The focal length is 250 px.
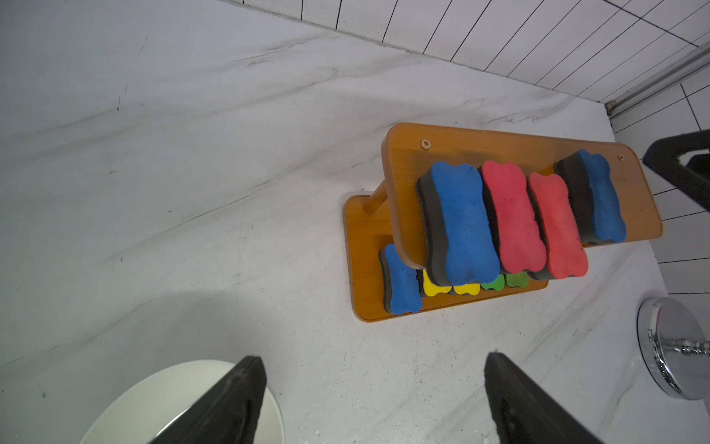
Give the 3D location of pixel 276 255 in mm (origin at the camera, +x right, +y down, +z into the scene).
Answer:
(-96, 32, 262)

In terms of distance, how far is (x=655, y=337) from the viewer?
15.69 inches

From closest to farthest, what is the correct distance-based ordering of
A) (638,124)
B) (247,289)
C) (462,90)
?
(247,289)
(462,90)
(638,124)

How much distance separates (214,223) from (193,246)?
0.027 metres

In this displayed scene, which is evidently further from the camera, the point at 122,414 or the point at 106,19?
the point at 106,19

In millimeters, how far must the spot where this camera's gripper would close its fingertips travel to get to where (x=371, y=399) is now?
201

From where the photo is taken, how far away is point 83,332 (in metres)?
0.201

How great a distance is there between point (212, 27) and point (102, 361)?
13.64 inches

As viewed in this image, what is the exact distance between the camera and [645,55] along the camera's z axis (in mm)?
480

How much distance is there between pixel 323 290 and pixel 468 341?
0.189 metres

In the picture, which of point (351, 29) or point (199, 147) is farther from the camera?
point (351, 29)

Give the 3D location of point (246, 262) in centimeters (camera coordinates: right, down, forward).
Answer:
(-12.2, 3.7, 25.1)

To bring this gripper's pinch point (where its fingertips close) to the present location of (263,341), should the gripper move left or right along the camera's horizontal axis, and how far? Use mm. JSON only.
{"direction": "left", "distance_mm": 100}

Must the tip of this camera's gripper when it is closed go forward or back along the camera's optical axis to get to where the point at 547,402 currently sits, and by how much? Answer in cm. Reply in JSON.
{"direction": "back", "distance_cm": 2.7}

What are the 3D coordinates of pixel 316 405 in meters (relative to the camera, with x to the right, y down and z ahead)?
(-0.050, 0.165, 0.240)

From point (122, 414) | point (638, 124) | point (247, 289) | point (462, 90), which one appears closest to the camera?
point (122, 414)

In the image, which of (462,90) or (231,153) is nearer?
(231,153)

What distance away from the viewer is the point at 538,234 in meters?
0.162

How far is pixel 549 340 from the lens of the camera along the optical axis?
1.146ft

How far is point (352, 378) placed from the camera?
0.256 meters

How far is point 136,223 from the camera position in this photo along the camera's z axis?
23.0 centimetres

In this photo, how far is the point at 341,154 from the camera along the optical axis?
1.040 ft

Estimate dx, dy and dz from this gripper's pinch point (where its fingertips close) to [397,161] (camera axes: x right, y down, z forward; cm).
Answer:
(2.0, -8.9, 7.0)

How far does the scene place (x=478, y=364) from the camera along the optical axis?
12.01 inches

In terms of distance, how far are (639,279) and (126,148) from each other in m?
0.776

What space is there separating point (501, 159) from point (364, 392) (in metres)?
0.243

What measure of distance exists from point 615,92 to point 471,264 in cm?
74.4
